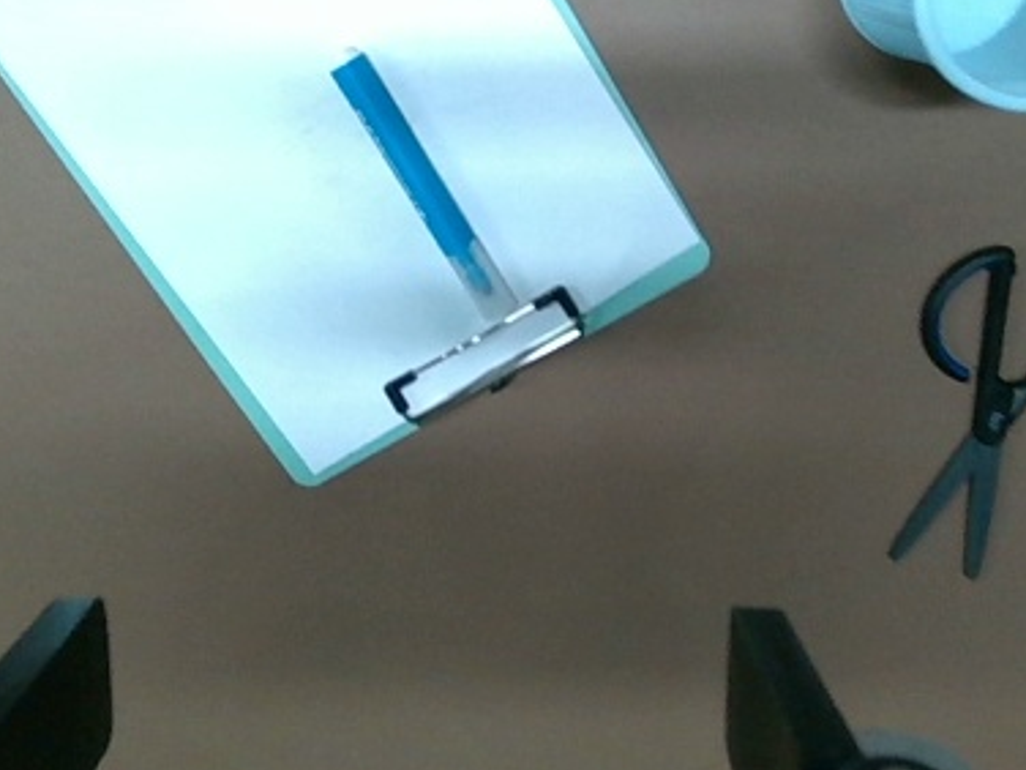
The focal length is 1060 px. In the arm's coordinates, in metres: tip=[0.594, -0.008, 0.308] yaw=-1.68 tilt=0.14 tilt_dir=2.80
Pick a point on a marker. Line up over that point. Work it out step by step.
Marker: pixel (413, 184)
Spot straight below the gripper: (488, 210)
Error right in the image ≈ -0.031 m
Error up in the image ≈ 0.015 m
Image right, in the arm's axes = (cos(yaw), sin(yaw)) = (cos(-1.68), sin(-1.68)) = (-0.109, -0.994)
Image up, in the arm's axes = (-sin(yaw), cos(yaw)) = (0.994, -0.109)
Move = error right × image right + error up × image up = -0.031 × (-0.109, -0.994) + 0.015 × (0.994, -0.109) = (0.018, 0.029) m
Goal = tip + move = (0.594, -0.008) + (0.018, 0.029) = (0.612, 0.021) m
Distance to move = √(0.018² + 0.029²) = 0.034 m
Lined up to begin with (within 0.02 m)? 0.034 ≥ 0.02, so no
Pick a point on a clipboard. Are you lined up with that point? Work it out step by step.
Clipboard: pixel (304, 329)
Spot straight below the gripper: (488, 210)
Error right in the image ≈ -0.085 m
Error up in the image ≈ -0.055 m
Image right, in the arm's axes = (cos(yaw), sin(yaw)) = (cos(-1.68), sin(-1.68)) = (-0.109, -0.994)
Image up, in the arm's axes = (-sin(yaw), cos(yaw)) = (0.994, -0.109)
Move = error right × image right + error up × image up = -0.085 × (-0.109, -0.994) + (-0.055) × (0.994, -0.109) = (-0.045, 0.090) m
Goal = tip + move = (0.594, -0.008) + (-0.045, 0.090) = (0.549, 0.082) m
Distance to move = √((-0.045)² + 0.090²) = 0.101 m
Lined up (within 0.02 m)? 0.101 ≥ 0.02, so no
